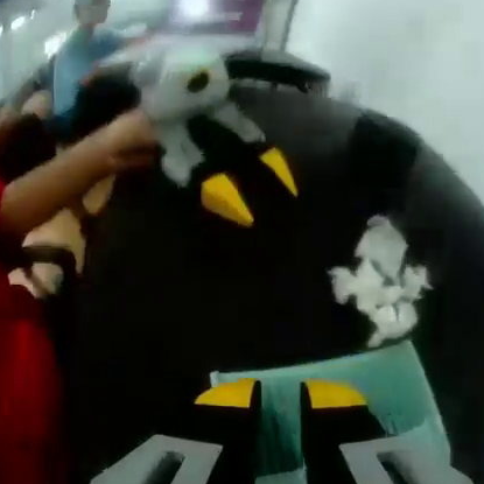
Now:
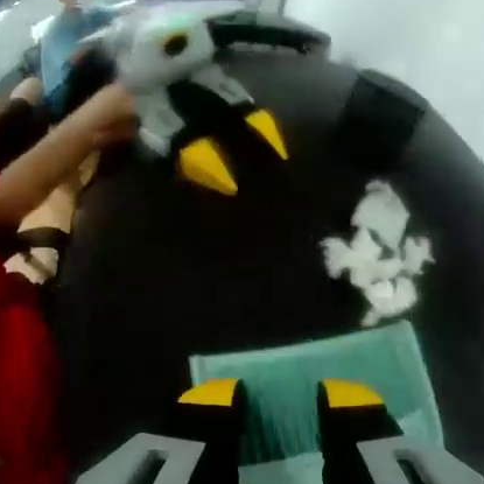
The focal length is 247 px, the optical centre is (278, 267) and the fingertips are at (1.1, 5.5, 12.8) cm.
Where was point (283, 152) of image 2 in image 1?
[294, 189]
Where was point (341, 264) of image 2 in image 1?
[347, 291]
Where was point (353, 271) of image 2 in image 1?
[359, 297]
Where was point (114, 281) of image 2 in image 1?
[128, 300]
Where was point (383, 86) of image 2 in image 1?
[383, 129]
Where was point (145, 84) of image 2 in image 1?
[168, 117]
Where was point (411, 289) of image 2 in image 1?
[411, 313]
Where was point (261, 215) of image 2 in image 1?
[274, 245]
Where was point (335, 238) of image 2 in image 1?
[342, 268]
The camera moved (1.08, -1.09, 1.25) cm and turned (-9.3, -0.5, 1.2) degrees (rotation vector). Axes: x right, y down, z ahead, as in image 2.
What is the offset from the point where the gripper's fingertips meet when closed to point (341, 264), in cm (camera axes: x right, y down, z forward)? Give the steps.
Match in image 1: (347, 291)
Lens distortion: too large to triangulate
Depth ≈ 17.6 cm
Right of the camera = (x - centre x) × depth / focal length = (341 - 278) × 17.6 / 247 = 4.5 cm
Down from the camera = (y - centre y) × depth / focal length = (264 - 267) × 17.6 / 247 = -0.2 cm
From the fingertips = (right, down, depth) - fingertips = (4.5, -0.2, 17.6) - (1.1, 5.5, 12.8) = (3.4, -5.7, 4.8) cm
Would closing now pinch that exact spot? no
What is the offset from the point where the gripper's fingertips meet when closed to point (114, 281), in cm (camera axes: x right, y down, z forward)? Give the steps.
Match in image 1: (128, 300)
Lens distortion: too large to triangulate
Depth ≈ 14.6 cm
Right of the camera ≈ -11.6 cm
Down from the camera ≈ 1.0 cm
From the fingertips = (right, down, depth) - fingertips = (-11.6, 1.0, 14.6) - (1.1, 5.5, 12.8) = (-12.7, -4.5, 1.8) cm
Would closing now pinch that exact spot? no
